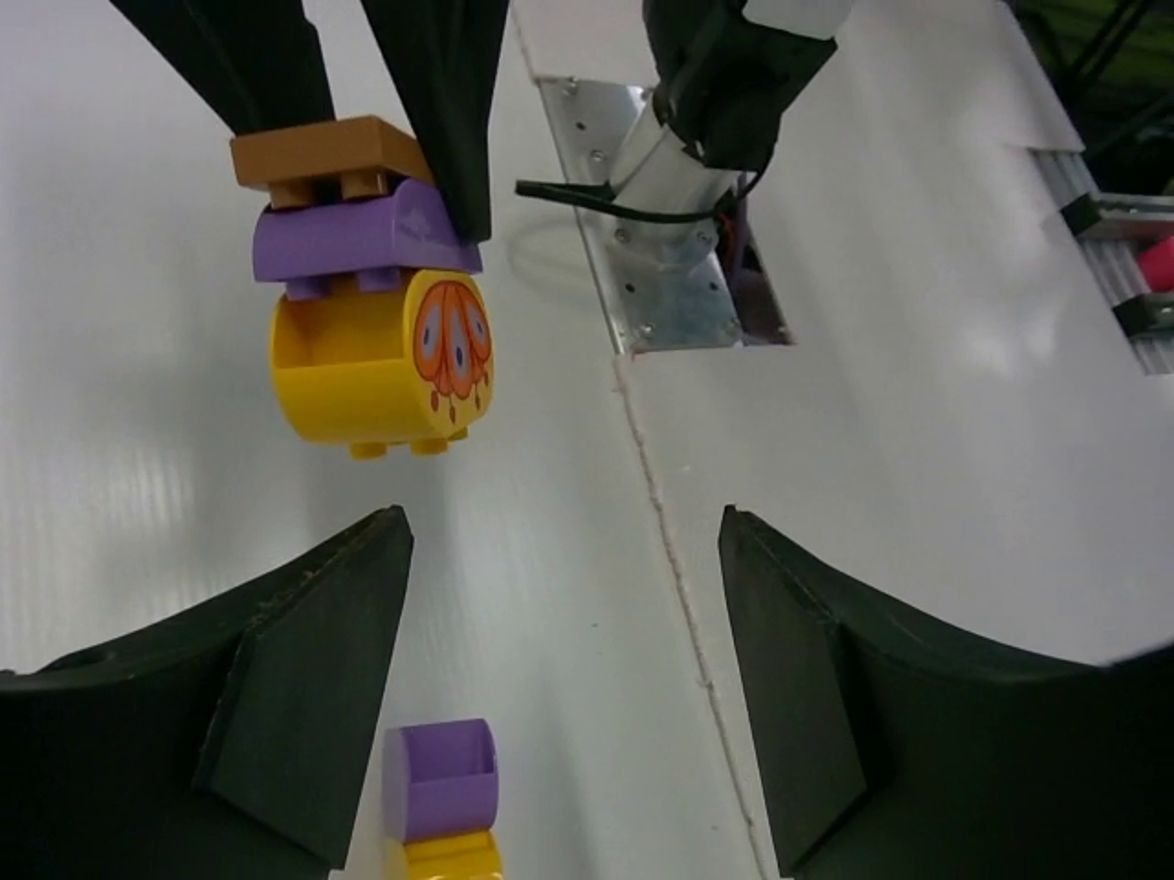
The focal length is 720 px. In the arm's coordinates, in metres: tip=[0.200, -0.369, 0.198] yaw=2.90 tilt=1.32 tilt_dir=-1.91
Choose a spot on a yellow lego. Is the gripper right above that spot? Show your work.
Yellow lego: at (376, 371)
Going straight down, the gripper lands at: (436, 657)
Gap right in the image ≈ -0.040 m
Gap up in the image ≈ 0.029 m
Image right, in the arm's axes = (cos(yaw), sin(yaw)) = (cos(2.90), sin(2.90)) = (-0.971, 0.239)
Image up, in the arm's axes = (-sin(yaw), cos(yaw)) = (-0.239, -0.971)
Move = gap right × image right + gap up × image up = -0.040 × (-0.971, 0.239) + 0.029 × (-0.239, -0.971) = (0.032, -0.038) m
Goal = tip + move = (0.200, -0.369) + (0.032, -0.038) = (0.232, -0.407) m
Length of the move = √(0.032² + (-0.038)²) = 0.050 m
Lined up (within 0.02 m)? 0.050 ≥ 0.02, so no
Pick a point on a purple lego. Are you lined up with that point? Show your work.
Purple lego: at (437, 765)
Going straight down, the gripper lands at: (436, 657)
Gap right in the image ≈ -0.004 m
Gap up in the image ≈ -0.044 m
Image right, in the arm's axes = (cos(yaw), sin(yaw)) = (cos(2.90), sin(2.90)) = (-0.971, 0.239)
Image up, in the arm's axes = (-sin(yaw), cos(yaw)) = (-0.239, -0.971)
Move = gap right × image right + gap up × image up = -0.004 × (-0.971, 0.239) + (-0.044) × (-0.239, -0.971) = (0.014, 0.042) m
Goal = tip + move = (0.200, -0.369) + (0.014, 0.042) = (0.214, -0.327) m
Length of the move = √(0.014² + 0.042²) = 0.044 m
Lined up (within 0.02 m)? 0.044 ≥ 0.02, so no
